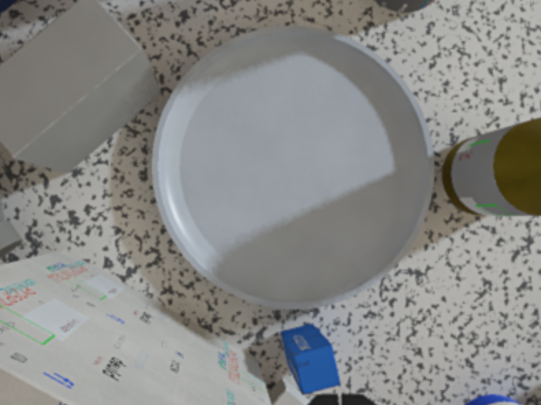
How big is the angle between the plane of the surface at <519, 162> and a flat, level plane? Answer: 62 degrees.
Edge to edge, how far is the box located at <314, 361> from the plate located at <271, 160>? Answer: 11 mm.
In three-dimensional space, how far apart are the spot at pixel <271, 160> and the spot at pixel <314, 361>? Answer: 120 mm.
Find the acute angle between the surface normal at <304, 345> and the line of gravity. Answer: 89 degrees.
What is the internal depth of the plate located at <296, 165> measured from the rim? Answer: 10 mm.
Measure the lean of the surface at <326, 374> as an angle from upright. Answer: 90 degrees.
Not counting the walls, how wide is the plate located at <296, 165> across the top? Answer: 159 mm.
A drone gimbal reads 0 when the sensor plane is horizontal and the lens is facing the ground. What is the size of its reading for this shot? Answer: 6 degrees.
